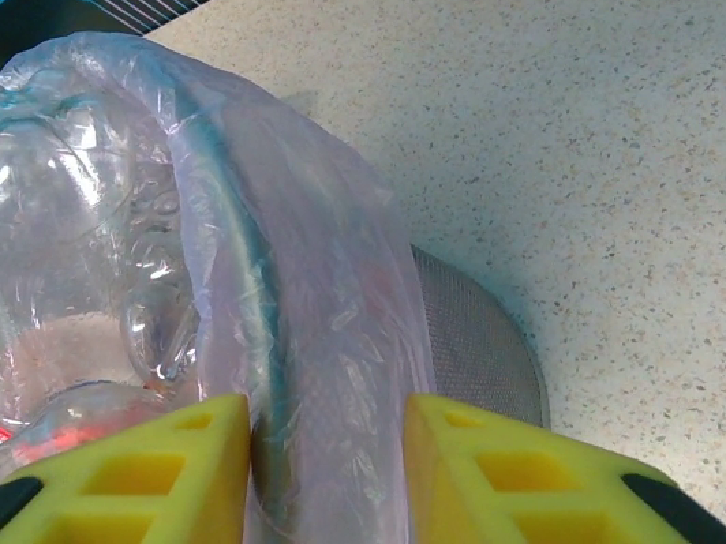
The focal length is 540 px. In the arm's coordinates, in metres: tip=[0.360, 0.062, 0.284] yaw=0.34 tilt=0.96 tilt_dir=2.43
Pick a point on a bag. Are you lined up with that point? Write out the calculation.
Bag: pixel (303, 272)
Where the gripper would land if it went straight down: (327, 420)
Gap right in the picture: about -0.007 m
Gap up in the picture: about 0.028 m
Picture right, in the arm's axes = (cos(yaw), sin(yaw)) = (cos(0.34), sin(0.34)) = (0.943, 0.333)
Picture up, in the arm's axes = (-sin(yaw), cos(yaw)) = (-0.333, 0.943)
Move = gap right * picture right + gap up * picture up = -0.007 * (0.943, 0.333) + 0.028 * (-0.333, 0.943) = (-0.016, 0.024) m
New position = tip + move = (0.360, 0.062) + (-0.016, 0.024) = (0.344, 0.086) m
Length of the move = sqrt((-0.016)^2 + 0.024^2) = 0.029 m
Lined up (within 0.02 m)? 0.029 >= 0.02, so no
